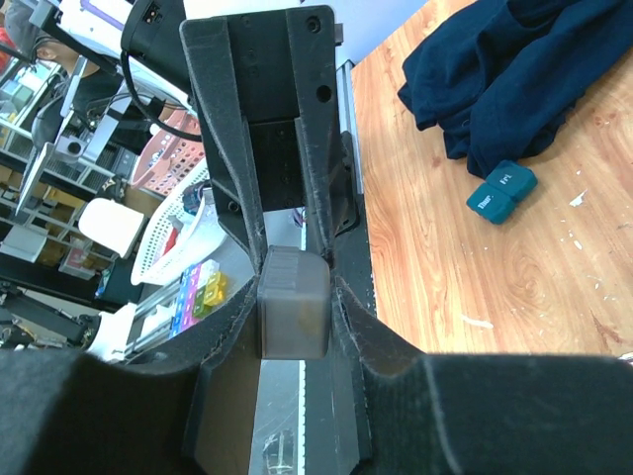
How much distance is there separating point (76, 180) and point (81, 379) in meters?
4.598

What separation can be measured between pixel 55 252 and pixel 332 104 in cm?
525.2

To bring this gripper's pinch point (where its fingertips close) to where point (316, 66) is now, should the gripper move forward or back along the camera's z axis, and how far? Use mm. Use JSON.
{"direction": "forward", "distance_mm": 27}

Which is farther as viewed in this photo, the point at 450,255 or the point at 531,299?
the point at 450,255

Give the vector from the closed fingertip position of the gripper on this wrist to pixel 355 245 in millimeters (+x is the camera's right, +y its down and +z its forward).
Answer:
(63, -5, 372)

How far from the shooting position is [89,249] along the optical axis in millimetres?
4592

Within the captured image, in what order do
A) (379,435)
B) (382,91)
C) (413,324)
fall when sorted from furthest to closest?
(382,91) → (413,324) → (379,435)

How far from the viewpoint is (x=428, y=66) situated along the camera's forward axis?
0.453 m

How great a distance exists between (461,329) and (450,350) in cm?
2.3

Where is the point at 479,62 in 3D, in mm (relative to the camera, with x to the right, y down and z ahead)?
(184, -191, 424)

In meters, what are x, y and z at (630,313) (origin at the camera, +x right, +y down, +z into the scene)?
(0.227, 0.056, 0.272)

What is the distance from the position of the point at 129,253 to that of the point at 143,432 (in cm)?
365.5

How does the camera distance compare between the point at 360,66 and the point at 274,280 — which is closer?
the point at 274,280

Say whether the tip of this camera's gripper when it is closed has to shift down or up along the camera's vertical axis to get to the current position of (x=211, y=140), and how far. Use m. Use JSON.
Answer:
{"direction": "up", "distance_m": 0.067}

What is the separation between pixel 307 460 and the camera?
42.4cm

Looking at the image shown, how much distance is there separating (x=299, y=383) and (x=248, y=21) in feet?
1.388

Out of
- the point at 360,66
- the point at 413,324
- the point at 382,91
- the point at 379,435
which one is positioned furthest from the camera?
the point at 360,66

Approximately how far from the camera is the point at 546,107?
0.351m

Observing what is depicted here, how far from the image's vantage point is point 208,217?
77.9 centimetres

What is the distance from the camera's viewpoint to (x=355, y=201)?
0.558 meters

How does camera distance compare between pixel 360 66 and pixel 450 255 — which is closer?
pixel 450 255

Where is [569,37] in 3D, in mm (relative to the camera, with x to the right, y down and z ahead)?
(232, -180, 345)

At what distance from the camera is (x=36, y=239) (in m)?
4.312

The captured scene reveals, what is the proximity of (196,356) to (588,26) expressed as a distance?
43.7cm

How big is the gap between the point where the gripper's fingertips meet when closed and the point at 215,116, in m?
0.084

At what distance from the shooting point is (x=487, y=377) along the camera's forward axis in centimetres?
3.3

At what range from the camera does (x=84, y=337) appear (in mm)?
938
